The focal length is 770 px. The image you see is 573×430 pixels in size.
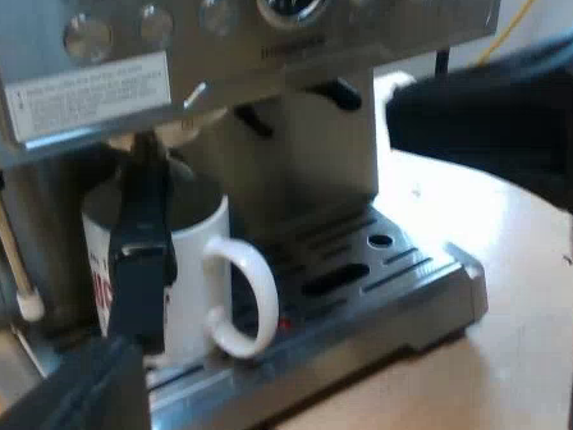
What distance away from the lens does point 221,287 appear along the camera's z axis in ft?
1.485

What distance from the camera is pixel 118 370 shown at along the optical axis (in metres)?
0.106

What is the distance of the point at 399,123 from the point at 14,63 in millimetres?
152

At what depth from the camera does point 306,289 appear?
1.721 ft

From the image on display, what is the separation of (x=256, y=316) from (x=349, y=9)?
0.685 ft

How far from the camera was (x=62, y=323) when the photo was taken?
49.3 centimetres

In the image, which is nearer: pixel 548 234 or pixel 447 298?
pixel 447 298

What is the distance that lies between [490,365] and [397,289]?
9.1 cm

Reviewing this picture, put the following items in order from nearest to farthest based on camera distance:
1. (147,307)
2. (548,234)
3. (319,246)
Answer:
(147,307) → (319,246) → (548,234)

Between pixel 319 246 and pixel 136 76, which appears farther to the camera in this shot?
pixel 319 246

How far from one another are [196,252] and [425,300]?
0.178 metres

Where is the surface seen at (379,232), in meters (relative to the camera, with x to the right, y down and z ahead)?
(0.070, 0.013, 0.583)

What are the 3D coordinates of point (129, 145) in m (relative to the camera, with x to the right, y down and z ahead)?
(-0.080, -0.036, 0.404)

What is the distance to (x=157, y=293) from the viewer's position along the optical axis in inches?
12.02

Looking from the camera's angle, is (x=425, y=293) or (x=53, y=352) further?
(x=425, y=293)

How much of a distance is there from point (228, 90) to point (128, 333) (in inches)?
5.35

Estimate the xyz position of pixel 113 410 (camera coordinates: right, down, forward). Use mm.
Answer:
(-23, 26, 104)

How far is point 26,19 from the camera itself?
30.3 cm

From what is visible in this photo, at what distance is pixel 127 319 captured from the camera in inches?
11.52

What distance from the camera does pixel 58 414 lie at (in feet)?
0.303

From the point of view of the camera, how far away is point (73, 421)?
0.092 m

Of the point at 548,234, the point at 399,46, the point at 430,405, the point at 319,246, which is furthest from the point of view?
the point at 548,234

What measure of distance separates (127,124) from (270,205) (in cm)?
23.0
